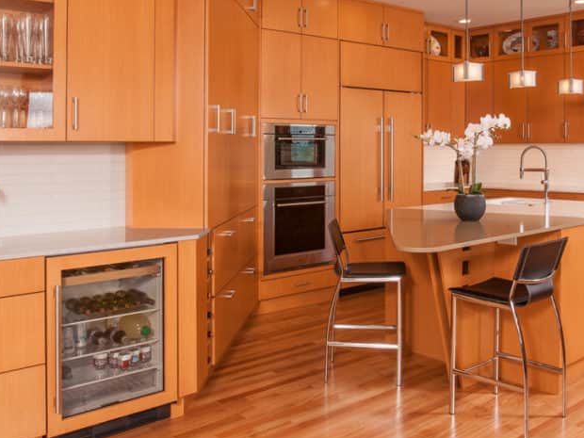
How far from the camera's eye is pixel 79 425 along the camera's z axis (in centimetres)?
286

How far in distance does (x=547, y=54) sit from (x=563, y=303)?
3724 mm

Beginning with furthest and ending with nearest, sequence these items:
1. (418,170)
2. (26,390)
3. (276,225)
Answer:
(418,170)
(276,225)
(26,390)

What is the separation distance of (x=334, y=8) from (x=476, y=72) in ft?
6.26

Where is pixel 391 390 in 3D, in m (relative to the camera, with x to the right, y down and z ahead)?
(0.54, 0.93, 3.47)

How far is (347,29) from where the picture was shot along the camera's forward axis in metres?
5.43

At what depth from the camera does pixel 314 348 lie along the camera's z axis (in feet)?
13.8

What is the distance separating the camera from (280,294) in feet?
16.9

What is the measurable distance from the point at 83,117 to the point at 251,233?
1897 millimetres

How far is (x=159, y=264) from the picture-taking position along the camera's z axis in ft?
9.99

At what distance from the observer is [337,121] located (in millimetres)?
5415

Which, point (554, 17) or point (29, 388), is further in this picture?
point (554, 17)

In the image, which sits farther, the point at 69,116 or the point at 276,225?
the point at 276,225

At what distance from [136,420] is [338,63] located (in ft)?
11.3

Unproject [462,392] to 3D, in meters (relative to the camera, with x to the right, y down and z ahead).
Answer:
(0.93, 0.94, 3.46)

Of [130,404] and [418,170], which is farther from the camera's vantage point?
[418,170]

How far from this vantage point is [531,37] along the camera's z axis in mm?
6442

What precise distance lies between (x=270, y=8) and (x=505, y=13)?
2587mm

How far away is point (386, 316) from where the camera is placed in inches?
161

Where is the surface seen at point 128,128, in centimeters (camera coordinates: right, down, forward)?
(-81, -45, 316)

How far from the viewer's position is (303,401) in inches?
132

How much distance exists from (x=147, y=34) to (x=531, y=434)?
2678 millimetres

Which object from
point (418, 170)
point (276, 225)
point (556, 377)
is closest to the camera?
point (556, 377)
